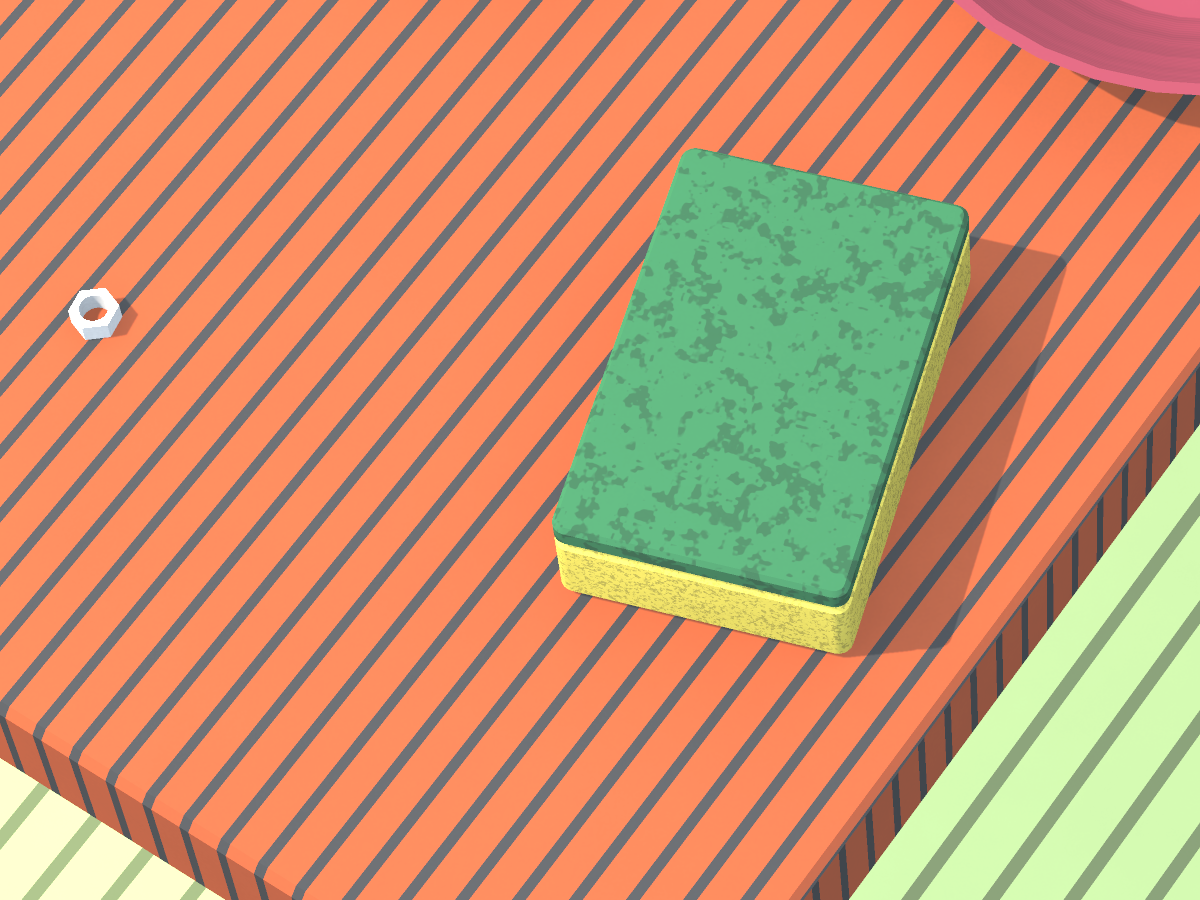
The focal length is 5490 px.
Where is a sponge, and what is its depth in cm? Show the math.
Pixel: (764, 400)
Edge pixels: (690, 618), (832, 178)
Span in the image = sqrt((832 - 690)^2 + (618 - 178)^2) = 462 px
Actual span: about 10.0 cm
Depth = focal length * actual span / span in the image = 5490 * 10.0 / 462 = 118.8 cm
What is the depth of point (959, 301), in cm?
117.0
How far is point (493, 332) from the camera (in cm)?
118.2
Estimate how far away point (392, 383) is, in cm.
117.8
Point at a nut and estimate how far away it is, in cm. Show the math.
Pixel: (89, 303)
Edge pixels: (70, 317), (120, 310)
Span in the image = sqrt((120 - 70)^2 + (317 - 310)^2) = 50 px
Actual span: about 1.1 cm
Depth = focal length * actual span / span in the image = 5490 * 1.1 / 50 = 120.8 cm
